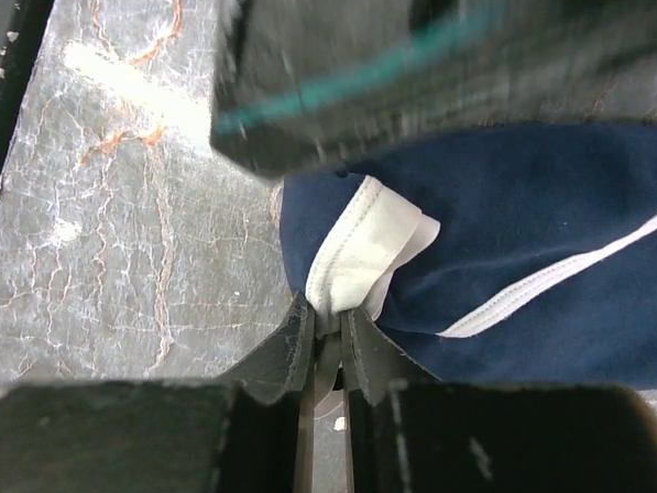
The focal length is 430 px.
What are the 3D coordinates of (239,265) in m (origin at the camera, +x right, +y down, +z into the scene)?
(-0.031, 0.007, 0.152)

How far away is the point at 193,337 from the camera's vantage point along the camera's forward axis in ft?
0.53

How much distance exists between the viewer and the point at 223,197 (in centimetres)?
14.3

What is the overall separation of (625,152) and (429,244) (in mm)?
64

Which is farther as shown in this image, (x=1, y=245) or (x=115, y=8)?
(x=1, y=245)

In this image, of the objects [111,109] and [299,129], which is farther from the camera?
[111,109]

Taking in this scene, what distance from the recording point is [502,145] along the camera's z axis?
126 mm

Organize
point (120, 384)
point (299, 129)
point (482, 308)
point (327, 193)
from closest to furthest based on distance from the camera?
point (120, 384), point (299, 129), point (327, 193), point (482, 308)

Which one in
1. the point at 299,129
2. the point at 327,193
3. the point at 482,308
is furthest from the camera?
the point at 482,308

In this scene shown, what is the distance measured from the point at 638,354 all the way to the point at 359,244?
11.5 cm

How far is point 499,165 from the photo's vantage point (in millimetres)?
127

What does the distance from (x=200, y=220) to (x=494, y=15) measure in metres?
0.12

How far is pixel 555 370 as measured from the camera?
0.502 feet

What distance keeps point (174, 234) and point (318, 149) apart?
102 mm

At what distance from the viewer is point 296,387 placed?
7.7 centimetres

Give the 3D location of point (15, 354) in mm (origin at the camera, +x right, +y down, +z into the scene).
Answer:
(-121, 42, 168)

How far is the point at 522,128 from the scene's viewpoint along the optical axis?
12.6 centimetres

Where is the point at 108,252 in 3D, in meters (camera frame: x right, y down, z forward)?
(-0.077, 0.002, 0.152)

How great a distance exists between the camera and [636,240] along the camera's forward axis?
0.450 feet

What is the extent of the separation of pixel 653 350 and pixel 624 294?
2.6 centimetres

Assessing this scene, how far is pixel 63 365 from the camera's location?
16.9 centimetres

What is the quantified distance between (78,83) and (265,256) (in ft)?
0.26

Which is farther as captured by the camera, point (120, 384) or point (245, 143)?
point (245, 143)
